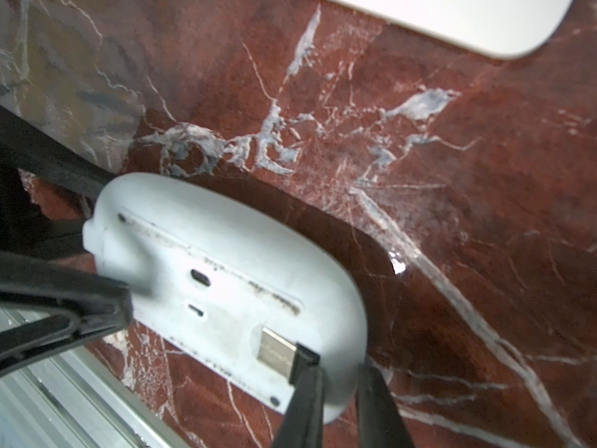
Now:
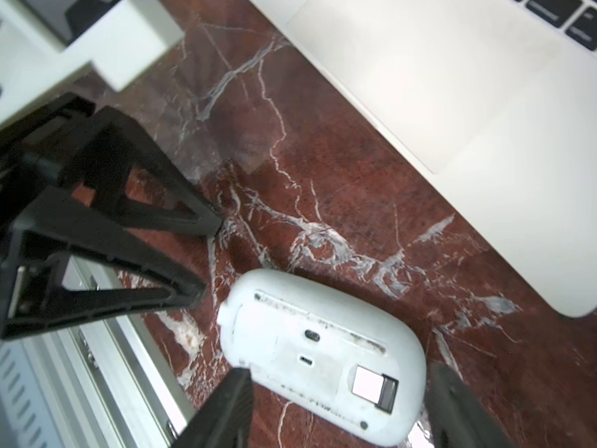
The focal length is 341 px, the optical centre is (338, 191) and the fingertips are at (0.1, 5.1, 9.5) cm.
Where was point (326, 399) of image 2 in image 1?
[225, 362]
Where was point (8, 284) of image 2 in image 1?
out of view
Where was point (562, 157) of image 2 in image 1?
out of view
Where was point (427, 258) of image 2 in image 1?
[308, 94]
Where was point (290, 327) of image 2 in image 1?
[169, 263]
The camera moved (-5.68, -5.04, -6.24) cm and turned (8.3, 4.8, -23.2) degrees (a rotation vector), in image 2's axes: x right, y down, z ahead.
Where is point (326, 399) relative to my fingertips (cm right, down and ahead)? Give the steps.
Match in image 1: (225, 362)
Lens distortion: small
Without the rotation = (225, 362) rotated by (-8.3, -4.8, 23.2) degrees = (105, 362)
Parallax in x = 105 - 326 = -221 px
Pixels from centre = 105 - 338 = -233 px
Depth = (focal length * move right - pixels from centre * move ahead) / parallax = (341 * (-5.68) - (-233) * (-6.24)) / (-221) = (-1936.88 - 1453.92) / (-221) = -3390.8 / (-221) = 15.3 cm
Right of the camera ~ -0.5 cm
Down from the camera ~ 8.7 cm
Offset = (right, down, depth) - fingertips = (-0.5, 8.7, 15.3) - (0.1, 5.1, 9.5) = (-0.6, 3.6, 5.8) cm
Is that point where the fingertips would close? no
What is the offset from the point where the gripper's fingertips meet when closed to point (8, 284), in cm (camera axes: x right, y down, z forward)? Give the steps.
Match in image 1: out of view, so can't triangulate
Depth ~ 12.8 cm
Right of the camera ~ -12.5 cm
Down from the camera ~ 3.3 cm
Offset = (right, down, depth) - fingertips = (-12.5, 3.3, 12.8) - (0.1, 5.1, 9.5) = (-12.6, -1.8, 3.3) cm
Is that point where the fingertips would close? no
